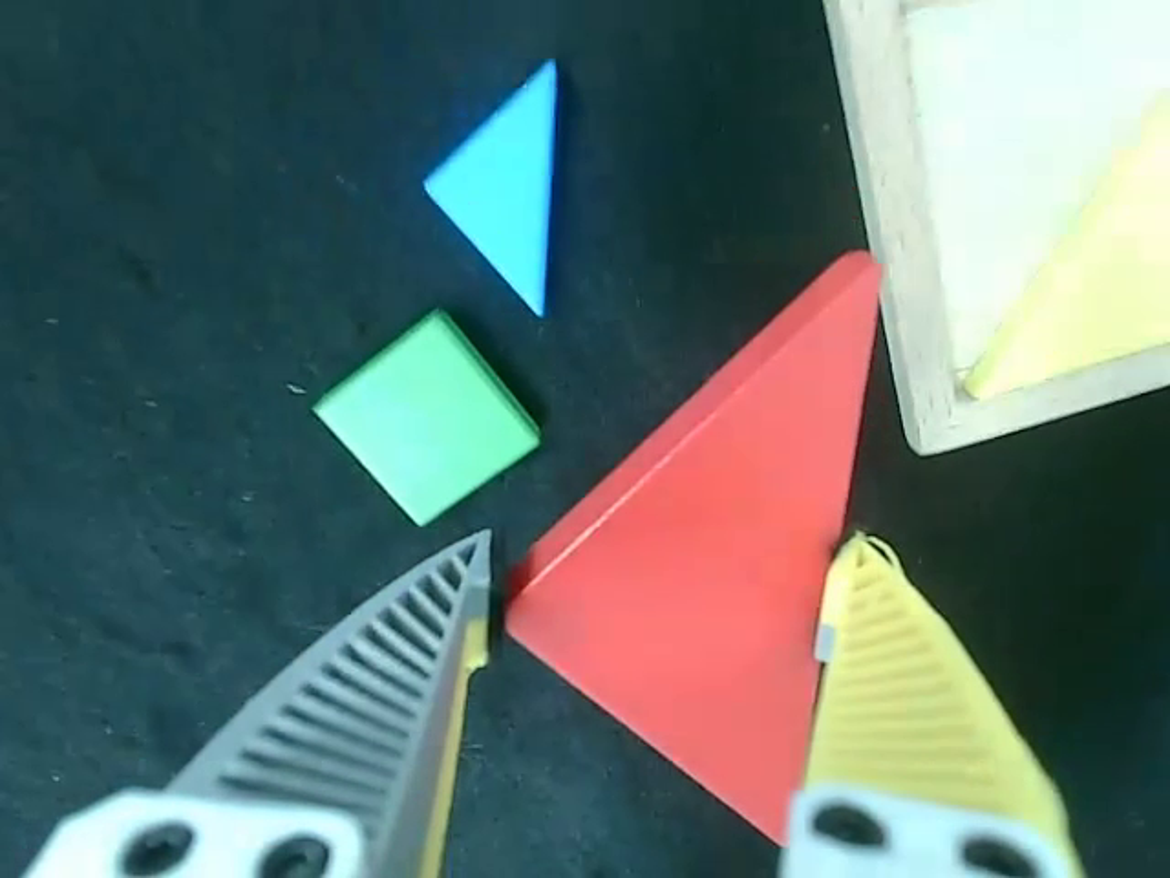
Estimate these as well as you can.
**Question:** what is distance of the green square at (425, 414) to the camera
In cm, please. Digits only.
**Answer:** 17.8

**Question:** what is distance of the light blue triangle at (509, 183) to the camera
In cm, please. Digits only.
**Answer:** 15.9

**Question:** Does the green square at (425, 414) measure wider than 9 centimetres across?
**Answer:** no

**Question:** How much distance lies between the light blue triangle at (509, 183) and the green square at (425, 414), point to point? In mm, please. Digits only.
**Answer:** 51

